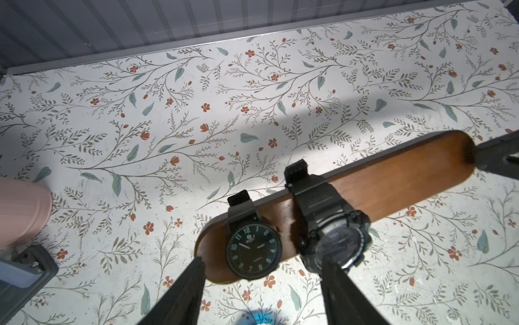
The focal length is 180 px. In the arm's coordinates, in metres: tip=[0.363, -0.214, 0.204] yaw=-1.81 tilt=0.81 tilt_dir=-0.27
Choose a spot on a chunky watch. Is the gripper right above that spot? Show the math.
Chunky watch: at (253, 248)
Where the gripper would land: (257, 257)
Offset right in the picture: about -0.003 m
Offset up in the picture: about 0.005 m
Picture right, in the arm's axes = (cos(yaw), sin(yaw)) = (cos(-1.81), sin(-1.81)) = (-0.237, -0.972)
Picture up, in the arm's axes = (-sin(yaw), cos(yaw)) = (0.972, -0.237)
Move = offset right * picture right + offset up * picture up = -0.003 * (-0.237, -0.972) + 0.005 * (0.972, -0.237) = (0.006, 0.002) m
Target = tip + move = (0.363, -0.214) + (0.006, 0.002) = (0.369, -0.212) m
Distance to move = sqrt(0.006^2 + 0.002^2) = 0.006 m
Lined up (within 0.02 m)? 0.006 < 0.02, so yes
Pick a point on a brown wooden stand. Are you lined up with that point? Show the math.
Brown wooden stand: at (388, 181)
Where the gripper would land: (257, 257)
Offset right in the picture: about 0.101 m
Offset up in the picture: about 0.050 m
Picture right, in the arm's axes = (cos(yaw), sin(yaw)) = (cos(-1.81), sin(-1.81)) = (-0.237, -0.972)
Picture up, in the arm's axes = (-sin(yaw), cos(yaw)) = (0.972, -0.237)
Move = offset right * picture right + offset up * picture up = 0.101 * (-0.237, -0.972) + 0.050 * (0.972, -0.237) = (0.025, -0.110) m
Target = tip + move = (0.363, -0.214) + (0.025, -0.110) = (0.388, -0.324) m
Distance to move = sqrt(0.025^2 + (-0.110)^2) = 0.113 m
Lined up (within 0.02 m)? 0.113 >= 0.02, so no
